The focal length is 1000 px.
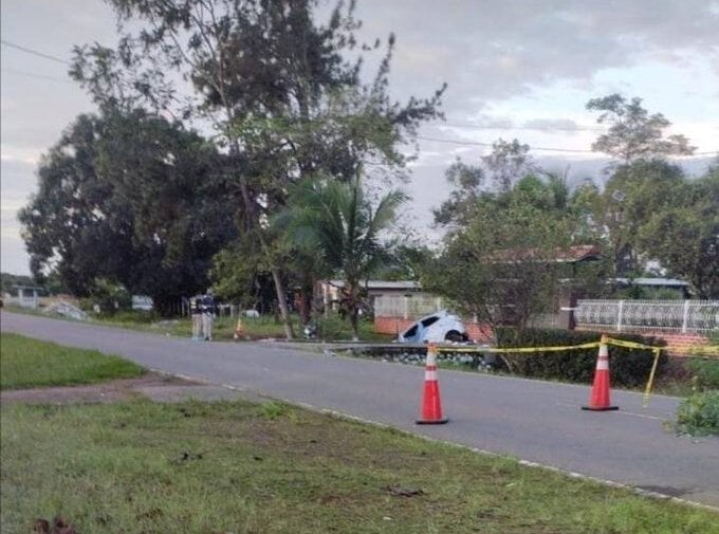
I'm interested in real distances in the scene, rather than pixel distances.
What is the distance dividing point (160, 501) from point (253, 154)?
126 inches

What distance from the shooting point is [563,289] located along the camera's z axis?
8.35 metres

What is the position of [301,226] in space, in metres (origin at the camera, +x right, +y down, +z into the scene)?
(-0.46, -0.32, 7.97)

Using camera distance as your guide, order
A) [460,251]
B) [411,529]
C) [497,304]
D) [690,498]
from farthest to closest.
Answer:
[497,304], [460,251], [690,498], [411,529]

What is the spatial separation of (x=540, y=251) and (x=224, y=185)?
2.74 meters

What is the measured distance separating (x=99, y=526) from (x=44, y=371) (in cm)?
979

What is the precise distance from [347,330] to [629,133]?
4047 mm

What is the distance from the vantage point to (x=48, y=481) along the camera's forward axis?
7.14m

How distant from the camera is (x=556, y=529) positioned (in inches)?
223

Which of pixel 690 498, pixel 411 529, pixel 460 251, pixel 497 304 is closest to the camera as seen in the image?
pixel 411 529

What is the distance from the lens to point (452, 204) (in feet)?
23.0

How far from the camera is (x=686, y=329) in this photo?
5.70m

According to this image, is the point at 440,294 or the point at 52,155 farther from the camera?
the point at 52,155

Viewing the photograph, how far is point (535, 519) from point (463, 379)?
27.2 ft

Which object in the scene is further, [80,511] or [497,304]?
[497,304]

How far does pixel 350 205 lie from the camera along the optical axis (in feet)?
25.1

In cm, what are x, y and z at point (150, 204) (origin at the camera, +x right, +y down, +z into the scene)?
(-181, -54, 867)

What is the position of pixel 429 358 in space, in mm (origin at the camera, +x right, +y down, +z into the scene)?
(692, 905, 9836)

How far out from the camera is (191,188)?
28.6ft

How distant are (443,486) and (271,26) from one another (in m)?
3.87

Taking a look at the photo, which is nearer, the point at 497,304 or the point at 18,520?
the point at 18,520

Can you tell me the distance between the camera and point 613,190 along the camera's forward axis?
5.87 meters

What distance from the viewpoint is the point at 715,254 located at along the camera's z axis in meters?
5.35
